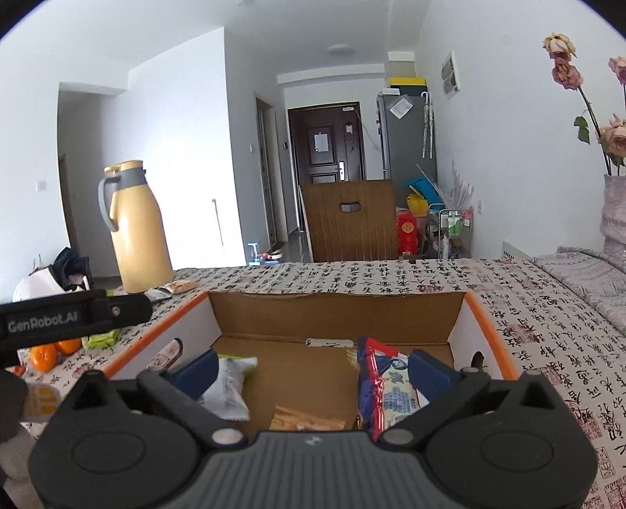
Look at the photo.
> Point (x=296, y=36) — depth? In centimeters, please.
Roughly 250.3 cm.
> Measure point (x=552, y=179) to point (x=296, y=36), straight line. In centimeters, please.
Roughly 322.8 cm.
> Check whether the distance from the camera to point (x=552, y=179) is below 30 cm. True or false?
False.
